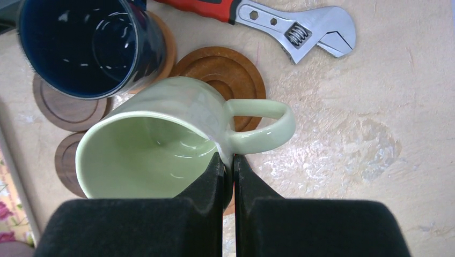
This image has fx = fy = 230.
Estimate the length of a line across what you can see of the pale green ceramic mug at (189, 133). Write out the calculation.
Actual size ≈ 12.3 cm
Edge pixels: (76, 159), (291, 110)
Size in pixels = √((291 − 76)² + (159 − 110)²) = 221 px
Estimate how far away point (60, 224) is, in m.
0.032
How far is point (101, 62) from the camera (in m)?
0.244
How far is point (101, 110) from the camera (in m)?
0.267
